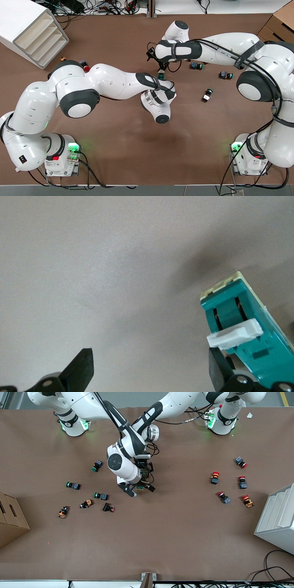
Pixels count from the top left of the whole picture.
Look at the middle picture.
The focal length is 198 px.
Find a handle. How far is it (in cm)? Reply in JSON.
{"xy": [235, 333], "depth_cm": 15.2}
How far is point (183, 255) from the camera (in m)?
0.193
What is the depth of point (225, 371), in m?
0.115
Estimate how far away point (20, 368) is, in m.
0.338
